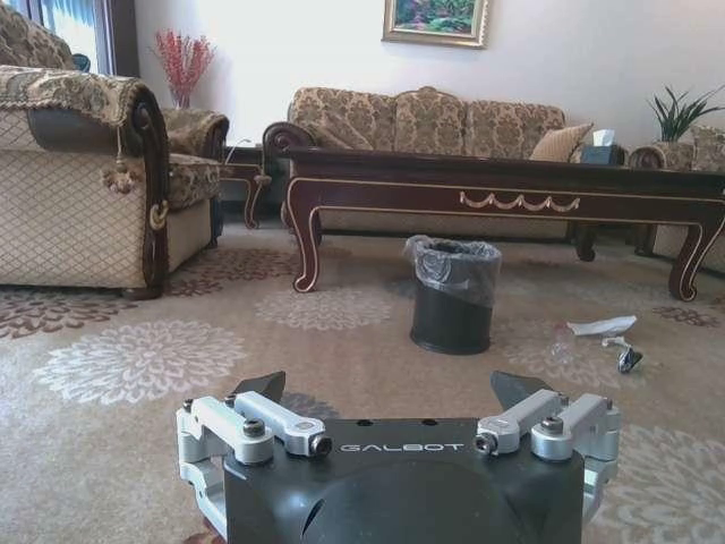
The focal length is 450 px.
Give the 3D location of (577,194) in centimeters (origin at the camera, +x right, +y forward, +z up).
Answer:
(76.9, 161.5, 30.0)

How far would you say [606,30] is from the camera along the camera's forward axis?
3.46 meters

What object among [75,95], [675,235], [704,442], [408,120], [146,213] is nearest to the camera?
[704,442]

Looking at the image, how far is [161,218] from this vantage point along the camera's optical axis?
1422 millimetres

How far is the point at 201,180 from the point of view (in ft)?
5.55

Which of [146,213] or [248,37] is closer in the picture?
[146,213]

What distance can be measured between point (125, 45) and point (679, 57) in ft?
13.70

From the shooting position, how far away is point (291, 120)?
3201 millimetres

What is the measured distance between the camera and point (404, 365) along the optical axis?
1.09m

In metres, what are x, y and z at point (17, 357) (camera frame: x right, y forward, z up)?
(-0.795, 1.010, -0.184)

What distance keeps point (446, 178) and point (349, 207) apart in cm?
35.4

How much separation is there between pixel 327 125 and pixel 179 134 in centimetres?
102.9

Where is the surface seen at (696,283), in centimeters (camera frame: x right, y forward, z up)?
(153.4, 205.5, -3.2)

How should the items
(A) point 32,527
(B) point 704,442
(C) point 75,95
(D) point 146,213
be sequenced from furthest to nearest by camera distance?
(D) point 146,213
(C) point 75,95
(B) point 704,442
(A) point 32,527

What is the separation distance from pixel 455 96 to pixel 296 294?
94.85 inches

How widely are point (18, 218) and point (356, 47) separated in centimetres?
274.0

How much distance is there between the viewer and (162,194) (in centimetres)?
142.2

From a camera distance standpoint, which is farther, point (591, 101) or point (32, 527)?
point (591, 101)

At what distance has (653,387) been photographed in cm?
105.0

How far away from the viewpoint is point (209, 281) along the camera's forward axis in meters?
1.68

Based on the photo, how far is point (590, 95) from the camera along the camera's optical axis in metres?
3.56

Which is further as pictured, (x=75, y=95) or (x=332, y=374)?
(x=75, y=95)

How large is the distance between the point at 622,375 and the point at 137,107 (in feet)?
4.81
